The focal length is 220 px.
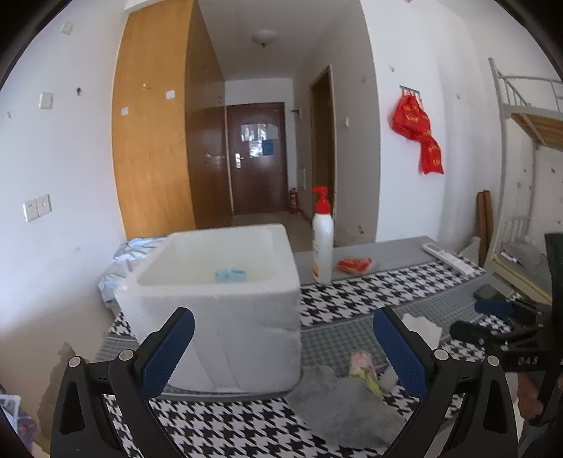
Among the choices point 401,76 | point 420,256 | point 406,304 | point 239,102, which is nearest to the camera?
point 406,304

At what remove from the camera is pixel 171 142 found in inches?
44.69

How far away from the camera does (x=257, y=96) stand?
313.4 cm

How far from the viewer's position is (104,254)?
39.97 inches

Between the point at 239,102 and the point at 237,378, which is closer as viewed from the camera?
the point at 237,378

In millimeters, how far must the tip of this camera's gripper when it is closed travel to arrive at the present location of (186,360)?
147

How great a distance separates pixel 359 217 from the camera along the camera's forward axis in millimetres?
1707

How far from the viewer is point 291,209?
12.643 ft

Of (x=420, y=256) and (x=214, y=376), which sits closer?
(x=214, y=376)

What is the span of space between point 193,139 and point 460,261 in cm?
164.8

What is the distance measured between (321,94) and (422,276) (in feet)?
8.916

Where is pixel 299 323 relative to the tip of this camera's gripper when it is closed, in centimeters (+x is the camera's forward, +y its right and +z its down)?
(5.8, 1.5, 3.7)

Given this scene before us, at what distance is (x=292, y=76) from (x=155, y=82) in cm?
298.5

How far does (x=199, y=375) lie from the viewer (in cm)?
20.1

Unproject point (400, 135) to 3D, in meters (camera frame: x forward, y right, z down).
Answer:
(1.217, 0.822, -0.765)

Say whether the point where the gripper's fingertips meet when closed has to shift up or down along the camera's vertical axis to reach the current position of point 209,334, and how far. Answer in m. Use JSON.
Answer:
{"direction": "down", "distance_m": 0.046}

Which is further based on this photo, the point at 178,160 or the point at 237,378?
the point at 178,160

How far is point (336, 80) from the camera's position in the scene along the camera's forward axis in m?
1.597

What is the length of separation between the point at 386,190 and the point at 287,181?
2.651 metres

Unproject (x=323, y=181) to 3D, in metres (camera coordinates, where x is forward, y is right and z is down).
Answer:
(2.786, 0.535, -0.849)

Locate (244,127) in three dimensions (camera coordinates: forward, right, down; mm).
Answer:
(3333, -675, -2037)

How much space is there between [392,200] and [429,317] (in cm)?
127.8

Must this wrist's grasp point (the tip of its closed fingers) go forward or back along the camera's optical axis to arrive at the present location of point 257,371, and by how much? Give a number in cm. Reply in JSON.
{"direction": "forward", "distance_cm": 7.2}

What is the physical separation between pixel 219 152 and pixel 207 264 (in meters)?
2.703

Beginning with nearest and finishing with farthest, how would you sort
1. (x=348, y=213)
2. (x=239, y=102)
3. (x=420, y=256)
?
(x=420, y=256)
(x=348, y=213)
(x=239, y=102)

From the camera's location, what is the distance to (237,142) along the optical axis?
341.7 cm

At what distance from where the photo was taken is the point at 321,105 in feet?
7.679
